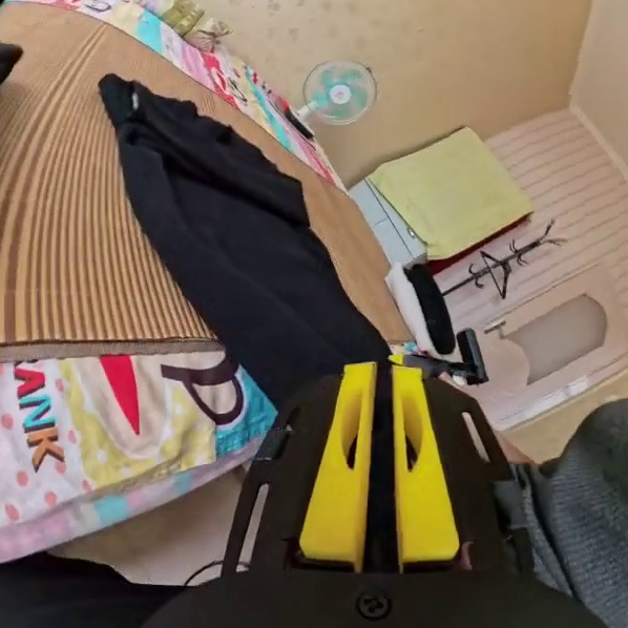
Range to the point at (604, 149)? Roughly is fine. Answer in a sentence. The camera sees the point at (604, 149) at a depth of 1.8 m.
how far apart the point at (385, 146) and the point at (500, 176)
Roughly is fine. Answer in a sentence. The point at (385, 146) and the point at (500, 176) sit about 1.1 m from each other.
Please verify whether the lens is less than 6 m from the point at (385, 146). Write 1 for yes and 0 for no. 1
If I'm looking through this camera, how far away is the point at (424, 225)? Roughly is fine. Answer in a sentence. In camera coordinates, the point at (424, 225) has a depth of 2.5 m.
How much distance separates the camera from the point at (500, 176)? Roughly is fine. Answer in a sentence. The z-distance from the camera to the point at (500, 176) is 2.2 m.
